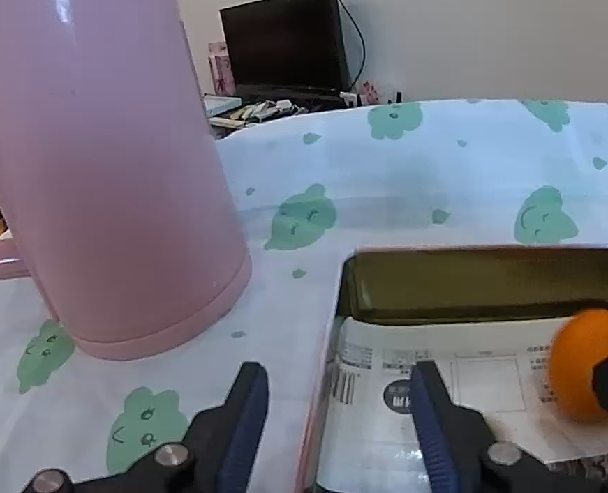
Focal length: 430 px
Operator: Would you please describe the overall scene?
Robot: A gripper is held over a table covered with a white cloth that has green cartoon shapes on it. A big pink vessel stands on the left, and a tray lined with printed paper holds a round orange item on the right. Behind the table, a black screen stands near a pale wall among some clutter.
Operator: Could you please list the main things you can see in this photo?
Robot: I can see a large pink container, a patterned tablecloth, a rectangular tray with printed paper and an orange round object in it, a dark screen in the background, and two gripper fingers.
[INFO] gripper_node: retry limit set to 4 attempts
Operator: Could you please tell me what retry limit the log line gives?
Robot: 4 attempts
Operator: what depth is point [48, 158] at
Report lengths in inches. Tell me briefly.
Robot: About 6.6 in.
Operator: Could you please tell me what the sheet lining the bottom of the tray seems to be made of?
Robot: It seems to be made of printed paper, much like newspaper.
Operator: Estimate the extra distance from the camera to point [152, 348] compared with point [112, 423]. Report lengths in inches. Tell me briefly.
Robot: by 1.5 in
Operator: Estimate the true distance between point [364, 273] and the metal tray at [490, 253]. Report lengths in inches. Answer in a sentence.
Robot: I get 2.3 in.
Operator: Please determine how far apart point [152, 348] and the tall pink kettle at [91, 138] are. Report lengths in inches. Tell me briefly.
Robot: About 4.6 in apart.
